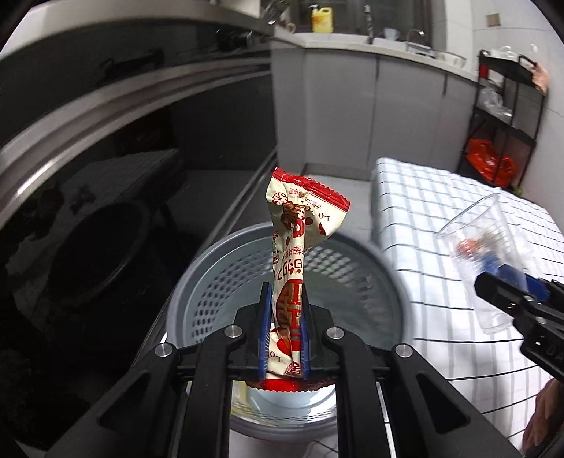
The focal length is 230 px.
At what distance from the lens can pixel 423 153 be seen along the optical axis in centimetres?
98.1

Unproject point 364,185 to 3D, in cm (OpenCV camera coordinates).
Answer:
(46.8, -25.0, 120.7)

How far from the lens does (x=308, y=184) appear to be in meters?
0.12

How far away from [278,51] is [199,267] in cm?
67.9

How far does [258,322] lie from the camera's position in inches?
3.38

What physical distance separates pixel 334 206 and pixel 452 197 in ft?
1.42

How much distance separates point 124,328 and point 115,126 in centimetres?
24.6

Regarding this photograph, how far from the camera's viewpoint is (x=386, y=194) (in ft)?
1.28

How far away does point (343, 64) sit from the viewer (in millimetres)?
826

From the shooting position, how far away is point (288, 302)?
97 millimetres

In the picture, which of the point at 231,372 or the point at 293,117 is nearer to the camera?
the point at 231,372

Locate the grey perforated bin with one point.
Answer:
[218,273]

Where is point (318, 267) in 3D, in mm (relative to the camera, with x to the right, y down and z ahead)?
(56, 59, 337)

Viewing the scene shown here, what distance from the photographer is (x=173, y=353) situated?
0.06 m

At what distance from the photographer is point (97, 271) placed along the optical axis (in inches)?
7.33

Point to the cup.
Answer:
[481, 259]

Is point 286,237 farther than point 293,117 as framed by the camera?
No

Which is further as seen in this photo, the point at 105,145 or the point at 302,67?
the point at 302,67

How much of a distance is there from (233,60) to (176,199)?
0.976ft
